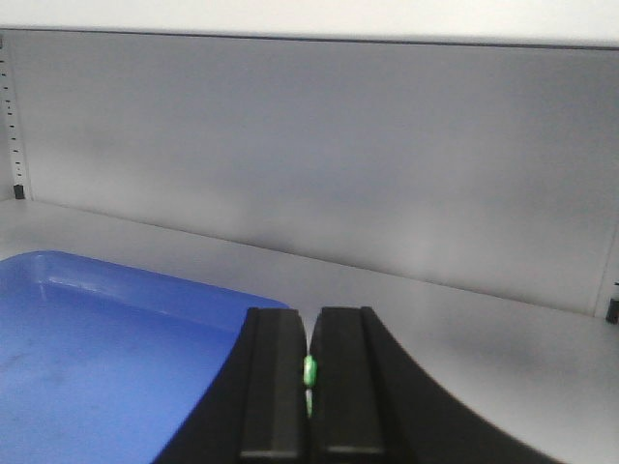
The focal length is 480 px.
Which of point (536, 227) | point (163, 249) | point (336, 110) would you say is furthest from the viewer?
point (163, 249)

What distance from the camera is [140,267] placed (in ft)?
1.89

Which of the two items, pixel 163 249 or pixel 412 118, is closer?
pixel 412 118

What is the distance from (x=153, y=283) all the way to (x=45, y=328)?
10.0 cm

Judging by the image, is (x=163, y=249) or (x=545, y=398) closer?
(x=545, y=398)

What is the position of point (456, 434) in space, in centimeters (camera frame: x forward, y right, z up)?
(7.0, 2.2, -3.2)

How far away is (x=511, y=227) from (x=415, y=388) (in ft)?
1.58

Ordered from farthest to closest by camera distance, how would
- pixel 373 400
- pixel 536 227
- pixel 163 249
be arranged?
1. pixel 163 249
2. pixel 536 227
3. pixel 373 400

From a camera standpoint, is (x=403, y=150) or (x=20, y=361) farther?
(x=403, y=150)

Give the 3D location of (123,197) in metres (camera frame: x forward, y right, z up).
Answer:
(0.727, -0.279, 0.029)

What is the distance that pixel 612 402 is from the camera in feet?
1.25

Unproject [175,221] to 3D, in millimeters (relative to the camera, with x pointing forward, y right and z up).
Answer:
(702, -194, -7)

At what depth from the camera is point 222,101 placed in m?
0.62

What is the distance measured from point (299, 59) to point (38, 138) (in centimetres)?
46.1

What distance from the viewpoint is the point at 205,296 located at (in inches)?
18.16

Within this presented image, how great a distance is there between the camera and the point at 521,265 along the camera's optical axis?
20.84 inches

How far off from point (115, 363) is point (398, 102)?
0.38 meters

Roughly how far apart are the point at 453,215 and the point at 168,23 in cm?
41.7

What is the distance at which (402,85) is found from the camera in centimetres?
52.4

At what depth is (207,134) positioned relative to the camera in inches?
25.17

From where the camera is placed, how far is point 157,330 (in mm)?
448

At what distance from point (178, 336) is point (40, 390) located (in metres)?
0.11

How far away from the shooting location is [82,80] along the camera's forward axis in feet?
2.27
